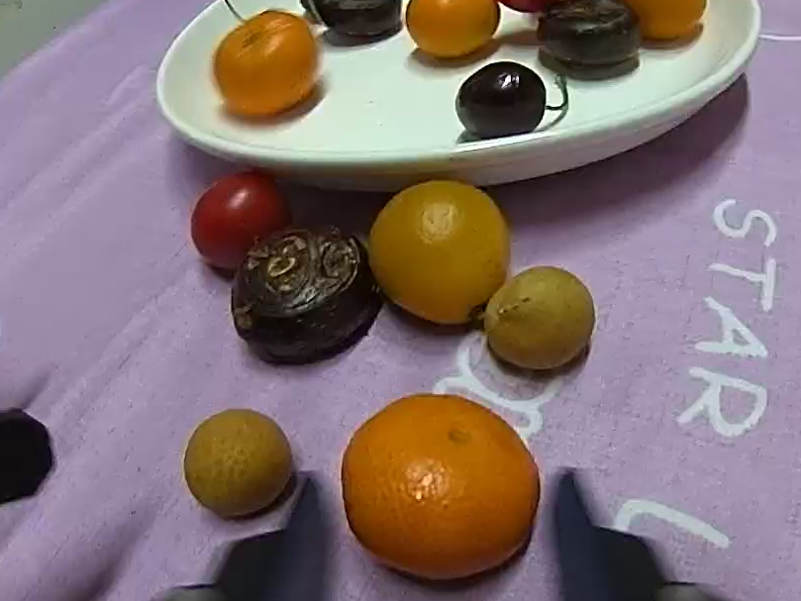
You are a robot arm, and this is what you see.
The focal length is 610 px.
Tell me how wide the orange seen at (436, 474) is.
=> I'd put it at 3.7cm.
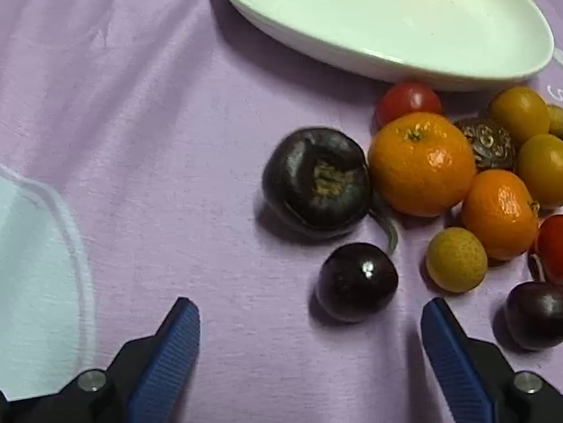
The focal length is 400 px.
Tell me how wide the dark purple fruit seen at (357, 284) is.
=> I'd put it at 2.7cm.
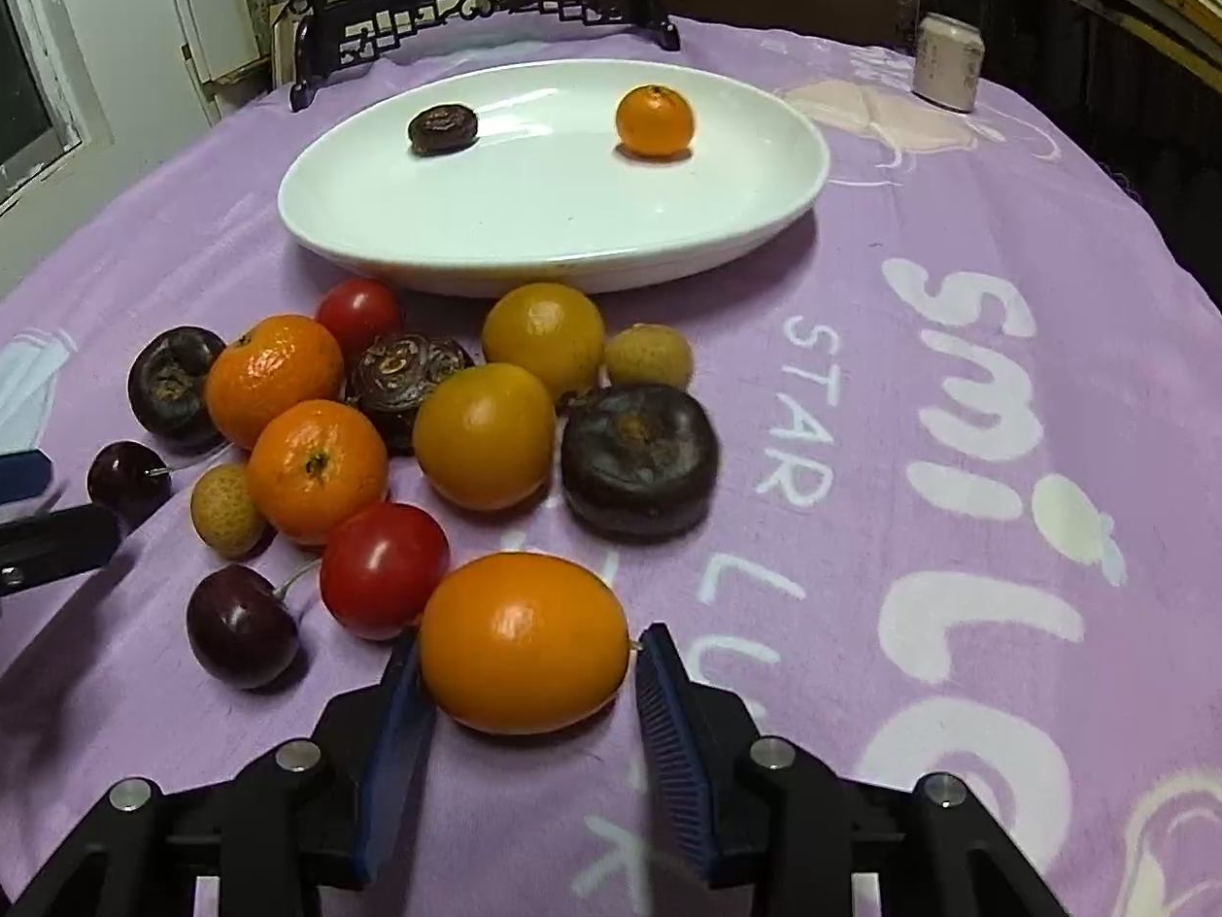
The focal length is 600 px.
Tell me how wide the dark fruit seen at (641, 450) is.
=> I'd put it at 3.7cm.
